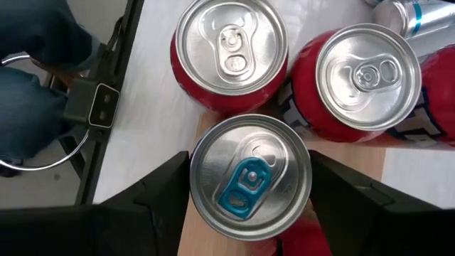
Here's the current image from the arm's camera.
The correct sideways move for the gripper to avoid the silver can seen at (414, 18) is to the left.
Compared with the red can seen at (348, 95), the silver can seen at (414, 18) is, in distance from the camera, farther.
Side of the red can seen at (348, 95) the gripper is on (as seen in the image): left
Looking at the image, the red can seen at (348, 95) is positioned relative to the silver can seen at (414, 18) in this vertical direction: down.
